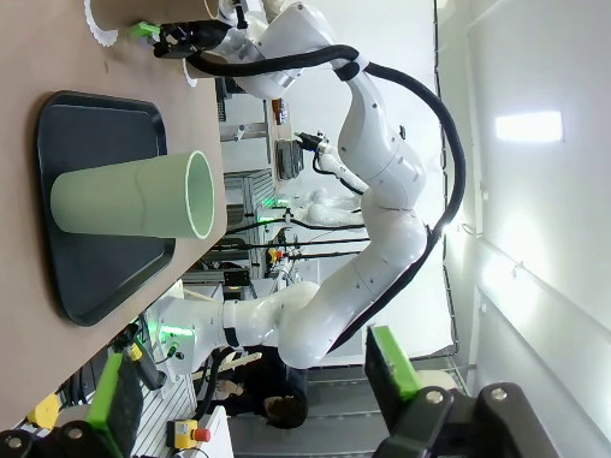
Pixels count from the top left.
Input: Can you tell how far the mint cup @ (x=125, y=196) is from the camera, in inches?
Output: 15.5 inches from the camera.
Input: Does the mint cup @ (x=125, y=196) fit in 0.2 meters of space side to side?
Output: Yes.
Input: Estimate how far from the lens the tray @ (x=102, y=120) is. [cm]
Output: 54.3 centimeters.
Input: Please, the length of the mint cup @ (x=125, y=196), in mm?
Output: 177 millimeters.
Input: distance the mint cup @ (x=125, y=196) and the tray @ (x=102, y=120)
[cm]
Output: Just about 19.3 centimeters.
